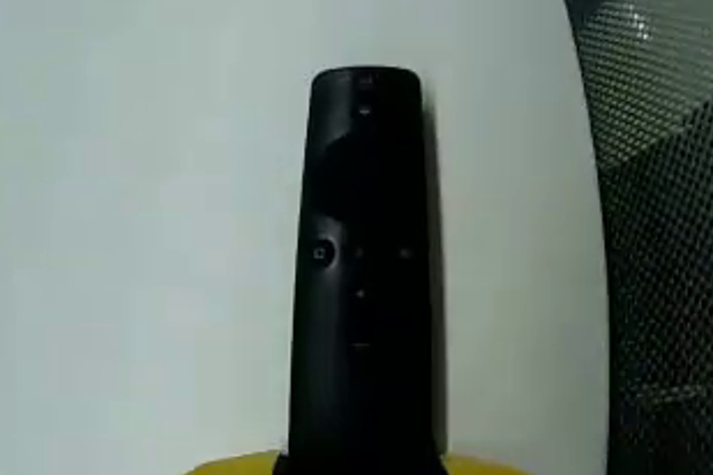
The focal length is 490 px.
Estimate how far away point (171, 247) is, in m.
0.16
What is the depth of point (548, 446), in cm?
12.3
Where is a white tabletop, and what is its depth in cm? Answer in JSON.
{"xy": [65, 199], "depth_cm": 16.8}
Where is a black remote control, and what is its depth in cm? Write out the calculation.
Pixel: (363, 291)
Opposite edges: (294, 317), (434, 317)
Span in pixels = 434 − 294 = 140 px
True span ≈ 3.5 cm
Depth = focal length × true span / span in pixels = 490 × 3.5 / 140 = 12.2 cm
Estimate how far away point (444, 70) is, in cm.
18.1
